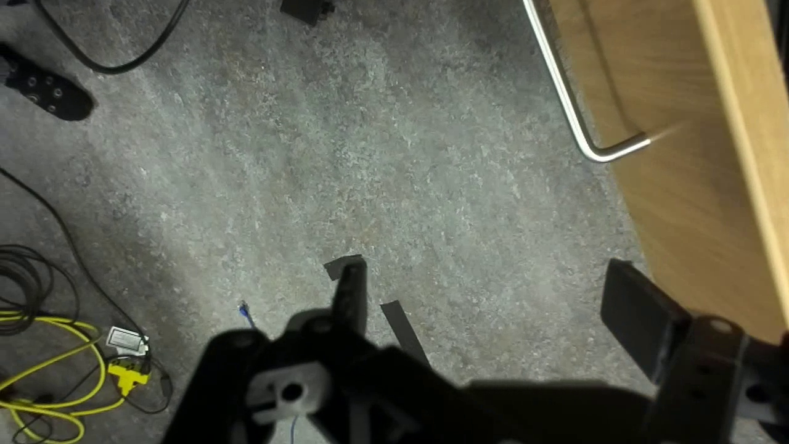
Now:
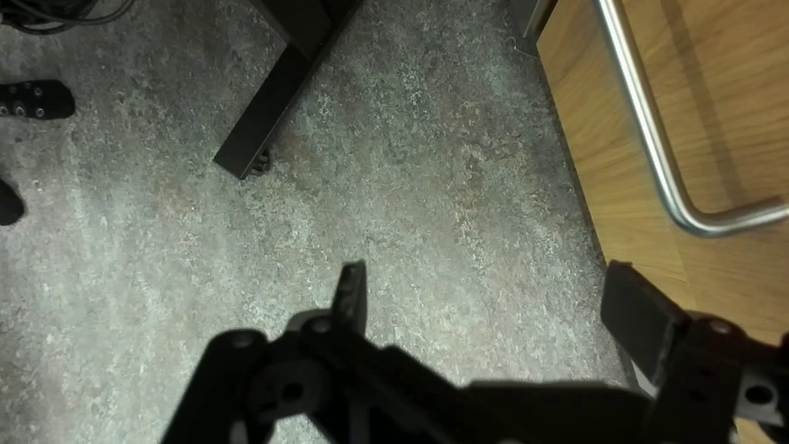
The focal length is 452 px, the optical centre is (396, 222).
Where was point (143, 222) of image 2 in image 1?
[217, 91]
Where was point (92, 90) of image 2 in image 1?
out of view
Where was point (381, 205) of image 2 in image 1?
[453, 28]
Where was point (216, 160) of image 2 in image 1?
[284, 9]
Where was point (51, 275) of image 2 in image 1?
[144, 160]
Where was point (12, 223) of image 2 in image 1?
[86, 117]
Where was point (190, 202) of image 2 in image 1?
[259, 61]
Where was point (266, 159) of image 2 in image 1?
[328, 1]
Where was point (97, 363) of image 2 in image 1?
[215, 228]
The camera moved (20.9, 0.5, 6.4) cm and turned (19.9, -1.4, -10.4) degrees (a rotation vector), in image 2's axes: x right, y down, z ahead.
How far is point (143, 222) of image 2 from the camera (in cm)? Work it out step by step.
In image 1: (217, 91)
Lens distortion: small
With the camera's turn undone = (217, 91) rotated by (-19.9, 1.4, 10.4) degrees = (249, 224)
Shift in x = 249 - 143 = 106 px
Pixels from centre = 249 - 396 = -147 px
Depth = (focal length × move right - pixels from centre × move ahead) / shift = (452 × 20.9 - (-147) × 6.4) / 106 = (9446.8 - (-940.8)) / 106 = 10387.6 / 106 = 98.0 cm
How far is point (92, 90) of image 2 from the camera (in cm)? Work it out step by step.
In image 1: out of view, so can't triangulate
Depth by eye ≈ 100.5 cm
